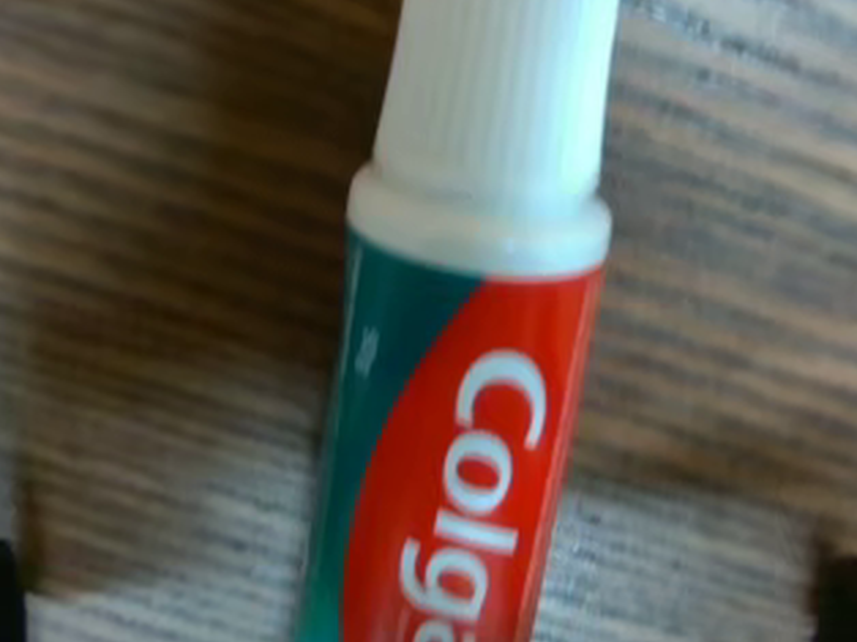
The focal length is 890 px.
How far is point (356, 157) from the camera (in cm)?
8.4
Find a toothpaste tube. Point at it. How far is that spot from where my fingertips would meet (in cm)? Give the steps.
Where the fingertips would meet: at (419, 587), depth ≈ 9.5 cm
Toothpaste tube: at (476, 214), depth ≈ 6.6 cm
Ahead = object depth − fingertip depth = 6.6 − 9.5 = -2.9 cm
Right of the fingertips ≈ 0.4 cm
Down from the fingertips ≈ -3.8 cm
Straight-line distance = √(ahead² + right² + down²) = √((-2.9)² + 0.4² + (-3.8)²) = 4.8 cm
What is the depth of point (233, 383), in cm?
9.2
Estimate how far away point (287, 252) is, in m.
0.087
